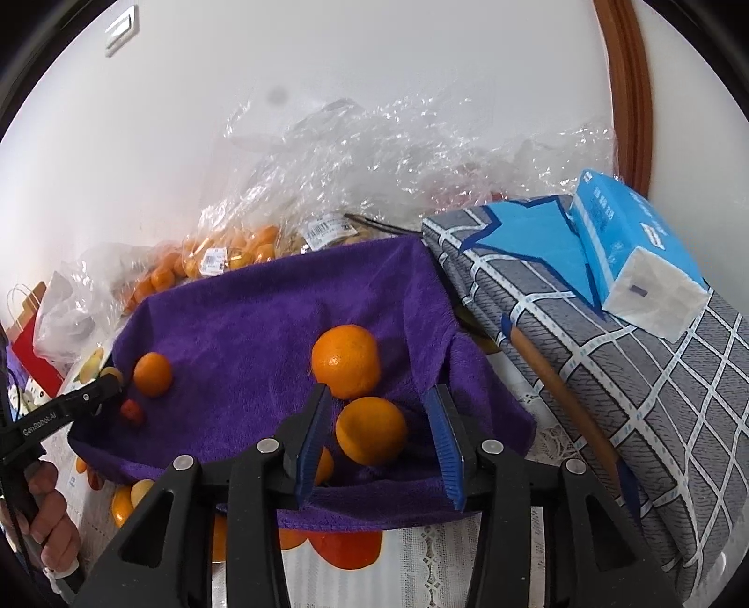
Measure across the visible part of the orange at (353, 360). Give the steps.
Physical size ≈ 3.8 cm
Edges: (311, 367), (379, 357)
Size in pixels = sqrt((379 - 311)^2 + (367 - 357)^2) = 69 px
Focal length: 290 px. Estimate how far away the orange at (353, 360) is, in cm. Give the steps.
Distance = focal length * physical size / size in pixels = 290 * 3.8 / 69 = 16.0 cm
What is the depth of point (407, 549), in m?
0.103
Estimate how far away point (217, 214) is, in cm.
35.5
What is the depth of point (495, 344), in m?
0.187
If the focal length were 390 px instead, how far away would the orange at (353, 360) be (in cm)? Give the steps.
Distance = focal length * physical size / size in pixels = 390 * 3.8 / 69 = 21.5 cm
